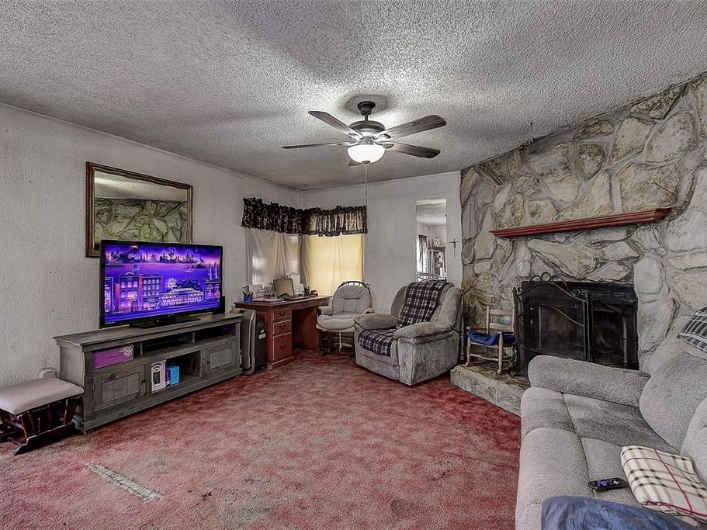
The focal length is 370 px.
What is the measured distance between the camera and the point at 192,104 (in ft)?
8.97

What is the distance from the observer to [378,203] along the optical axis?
5.35 meters

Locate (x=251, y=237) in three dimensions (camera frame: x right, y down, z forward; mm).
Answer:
(-1377, -364, 4933)

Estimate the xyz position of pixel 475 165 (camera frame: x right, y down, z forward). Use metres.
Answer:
(1.46, -1.19, 4.42)

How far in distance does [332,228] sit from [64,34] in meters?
3.91

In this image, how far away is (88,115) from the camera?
114 inches

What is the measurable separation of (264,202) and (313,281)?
1.44m

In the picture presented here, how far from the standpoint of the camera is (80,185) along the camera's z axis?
314cm

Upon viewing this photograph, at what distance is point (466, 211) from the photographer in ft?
15.0

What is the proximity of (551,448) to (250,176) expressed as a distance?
14.7 ft

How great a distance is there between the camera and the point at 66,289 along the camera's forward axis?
306 centimetres

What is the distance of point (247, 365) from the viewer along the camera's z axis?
13.3 feet

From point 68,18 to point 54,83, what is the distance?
2.82ft

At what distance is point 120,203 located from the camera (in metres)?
3.42

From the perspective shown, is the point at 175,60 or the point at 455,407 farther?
the point at 455,407

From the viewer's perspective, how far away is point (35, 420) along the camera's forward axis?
2465mm

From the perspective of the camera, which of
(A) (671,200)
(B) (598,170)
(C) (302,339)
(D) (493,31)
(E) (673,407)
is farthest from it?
(C) (302,339)

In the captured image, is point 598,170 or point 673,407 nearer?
point 673,407

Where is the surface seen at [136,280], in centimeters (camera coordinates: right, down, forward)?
(-189, 14, 320)

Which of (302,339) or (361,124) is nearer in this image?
(361,124)

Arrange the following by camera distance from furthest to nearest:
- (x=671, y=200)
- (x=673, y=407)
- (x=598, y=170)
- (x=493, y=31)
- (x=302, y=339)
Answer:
(x=302, y=339), (x=598, y=170), (x=671, y=200), (x=493, y=31), (x=673, y=407)

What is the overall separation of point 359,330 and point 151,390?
85.5 inches

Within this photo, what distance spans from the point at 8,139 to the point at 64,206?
0.58 m
